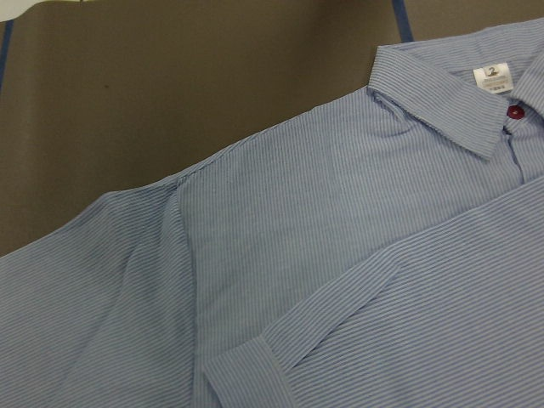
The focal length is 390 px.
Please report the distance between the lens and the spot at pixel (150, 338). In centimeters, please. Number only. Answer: 28.8
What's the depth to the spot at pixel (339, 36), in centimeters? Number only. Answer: 34.8
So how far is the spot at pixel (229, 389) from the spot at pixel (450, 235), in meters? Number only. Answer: 0.192
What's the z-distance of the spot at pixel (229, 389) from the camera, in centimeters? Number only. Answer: 27.2
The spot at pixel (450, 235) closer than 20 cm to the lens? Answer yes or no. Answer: No.
